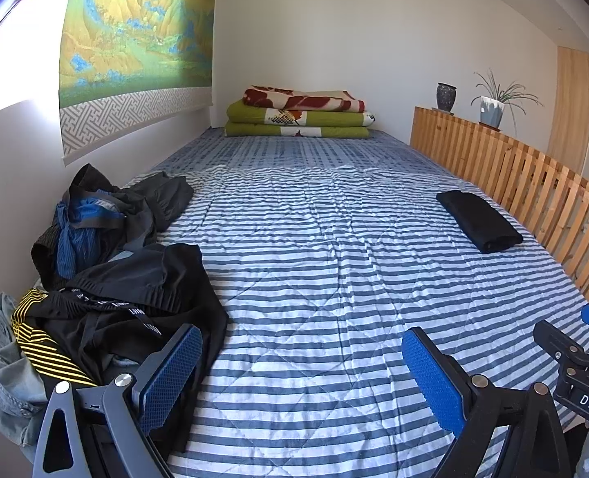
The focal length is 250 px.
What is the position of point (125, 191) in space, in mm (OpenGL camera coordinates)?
(-430, 127, -529)

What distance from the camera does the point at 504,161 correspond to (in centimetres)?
66.5

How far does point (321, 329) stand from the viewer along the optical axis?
1.049 ft

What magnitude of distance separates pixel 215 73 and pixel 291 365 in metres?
1.96

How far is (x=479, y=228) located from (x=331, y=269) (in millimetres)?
386

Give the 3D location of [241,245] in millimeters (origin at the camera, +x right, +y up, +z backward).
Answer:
(-101, -12, -475)

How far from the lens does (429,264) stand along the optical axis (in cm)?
42.5

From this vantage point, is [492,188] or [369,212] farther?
[492,188]

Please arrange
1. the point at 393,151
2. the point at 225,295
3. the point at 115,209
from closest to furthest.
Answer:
1. the point at 225,295
2. the point at 115,209
3. the point at 393,151

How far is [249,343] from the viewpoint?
0.30 meters

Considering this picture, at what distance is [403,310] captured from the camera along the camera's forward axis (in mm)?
341

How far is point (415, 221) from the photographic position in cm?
55.3

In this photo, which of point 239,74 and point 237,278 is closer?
point 237,278

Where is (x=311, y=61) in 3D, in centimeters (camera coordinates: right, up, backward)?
(11.1, 131.9, -151.6)

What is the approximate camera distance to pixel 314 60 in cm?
151.2

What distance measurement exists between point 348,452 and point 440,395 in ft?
0.64

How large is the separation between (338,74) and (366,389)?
195.4 cm

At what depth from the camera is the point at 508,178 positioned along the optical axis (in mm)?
656

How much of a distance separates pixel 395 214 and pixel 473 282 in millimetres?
259

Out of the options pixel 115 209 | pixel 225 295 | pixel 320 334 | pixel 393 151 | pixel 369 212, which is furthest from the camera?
pixel 393 151

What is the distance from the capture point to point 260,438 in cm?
19.6

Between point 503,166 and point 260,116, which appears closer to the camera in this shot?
point 503,166

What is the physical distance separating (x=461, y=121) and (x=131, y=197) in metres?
1.31
